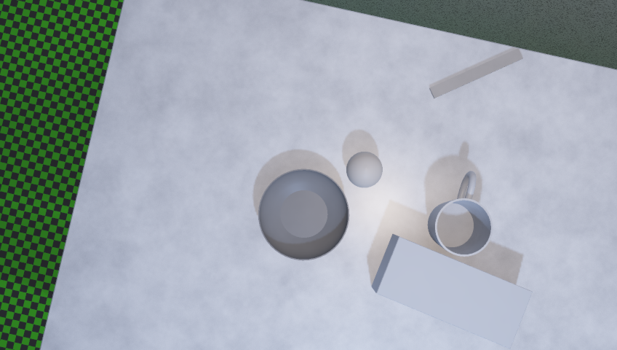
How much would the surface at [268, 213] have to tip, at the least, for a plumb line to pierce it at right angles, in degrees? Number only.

35

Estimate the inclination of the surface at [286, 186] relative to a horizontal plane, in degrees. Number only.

31

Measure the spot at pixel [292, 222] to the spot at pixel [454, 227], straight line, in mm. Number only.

241

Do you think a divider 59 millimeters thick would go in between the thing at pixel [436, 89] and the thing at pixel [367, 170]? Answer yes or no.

Yes

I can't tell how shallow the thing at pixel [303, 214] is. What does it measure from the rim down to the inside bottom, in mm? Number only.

31

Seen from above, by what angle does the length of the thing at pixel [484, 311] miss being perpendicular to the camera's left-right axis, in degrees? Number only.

69

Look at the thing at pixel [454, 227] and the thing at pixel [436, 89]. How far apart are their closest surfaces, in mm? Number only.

123

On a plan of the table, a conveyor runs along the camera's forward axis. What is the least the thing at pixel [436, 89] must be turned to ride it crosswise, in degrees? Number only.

24

